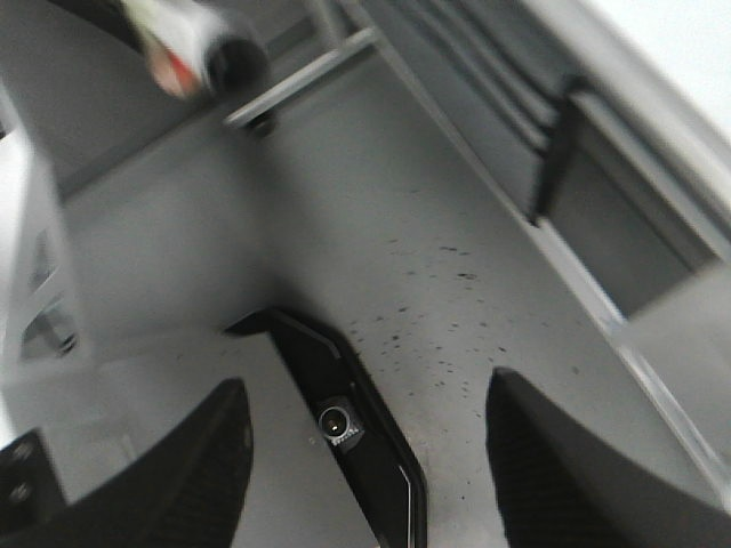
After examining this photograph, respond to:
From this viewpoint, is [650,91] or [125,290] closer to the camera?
[650,91]

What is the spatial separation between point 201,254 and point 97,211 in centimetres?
27.7

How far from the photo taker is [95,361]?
22.45 inches

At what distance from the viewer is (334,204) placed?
1.145 m

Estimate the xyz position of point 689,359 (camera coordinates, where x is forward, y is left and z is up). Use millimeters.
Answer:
(470, -265, -81)

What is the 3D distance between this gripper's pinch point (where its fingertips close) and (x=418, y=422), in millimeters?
929

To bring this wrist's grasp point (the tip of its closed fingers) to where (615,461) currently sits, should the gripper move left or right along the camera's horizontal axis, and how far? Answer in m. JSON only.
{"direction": "right", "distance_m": 0.034}

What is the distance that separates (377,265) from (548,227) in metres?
0.515

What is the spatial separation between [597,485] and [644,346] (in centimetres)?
53.2

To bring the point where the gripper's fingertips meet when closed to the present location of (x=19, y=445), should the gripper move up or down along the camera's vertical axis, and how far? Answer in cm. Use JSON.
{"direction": "down", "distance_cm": 8.2}

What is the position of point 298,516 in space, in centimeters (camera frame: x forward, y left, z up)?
(67.3, 8.5, -30.4)

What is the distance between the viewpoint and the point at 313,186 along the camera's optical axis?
1164 millimetres

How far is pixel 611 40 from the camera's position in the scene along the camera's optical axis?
0.260 metres

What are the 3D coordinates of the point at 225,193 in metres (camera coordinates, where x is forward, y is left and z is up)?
(1.200, 0.310, 0.147)

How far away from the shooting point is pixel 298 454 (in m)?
0.762

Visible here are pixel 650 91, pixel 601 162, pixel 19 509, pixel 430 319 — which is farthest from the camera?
pixel 430 319

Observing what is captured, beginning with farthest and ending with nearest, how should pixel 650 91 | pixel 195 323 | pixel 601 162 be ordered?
pixel 195 323
pixel 601 162
pixel 650 91

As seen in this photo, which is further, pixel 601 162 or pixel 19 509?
pixel 601 162

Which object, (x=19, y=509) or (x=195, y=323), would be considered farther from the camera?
(x=195, y=323)

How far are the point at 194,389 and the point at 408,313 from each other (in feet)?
1.586

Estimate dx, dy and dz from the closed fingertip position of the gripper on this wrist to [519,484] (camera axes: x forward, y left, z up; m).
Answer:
(-0.021, -0.025, -0.006)

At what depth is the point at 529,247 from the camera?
3.428 feet

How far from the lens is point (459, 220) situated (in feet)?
3.557

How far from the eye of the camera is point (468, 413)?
993mm

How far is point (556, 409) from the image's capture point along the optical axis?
0.307 ft

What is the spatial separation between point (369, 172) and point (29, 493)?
896 mm

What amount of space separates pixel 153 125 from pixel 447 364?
793 mm
